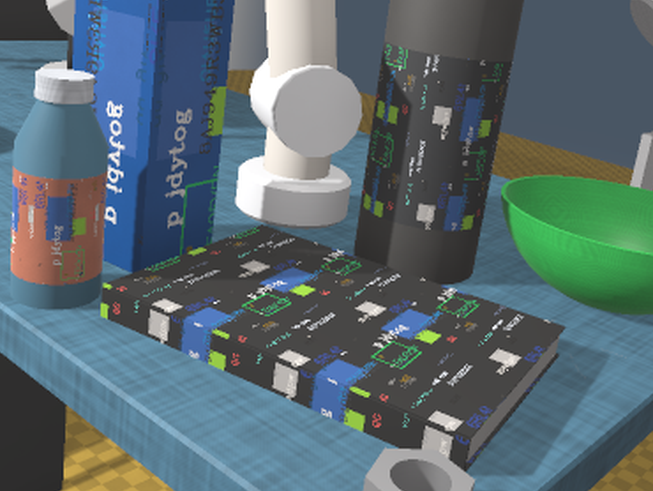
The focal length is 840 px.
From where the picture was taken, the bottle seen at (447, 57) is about 519 mm away.
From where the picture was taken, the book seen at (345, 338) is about 442 mm away.
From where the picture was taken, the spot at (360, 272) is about 529 mm away.
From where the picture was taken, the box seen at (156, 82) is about 486 mm away.
